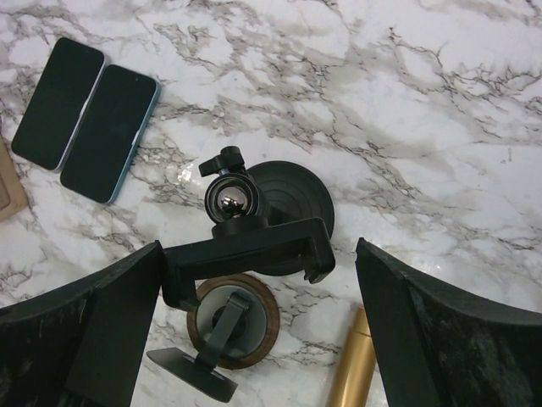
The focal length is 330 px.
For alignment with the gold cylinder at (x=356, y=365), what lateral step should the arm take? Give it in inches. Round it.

right by 3 inches

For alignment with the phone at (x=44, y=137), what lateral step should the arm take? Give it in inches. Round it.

left by 10 inches

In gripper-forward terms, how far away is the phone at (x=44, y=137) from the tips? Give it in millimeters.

218 millimeters

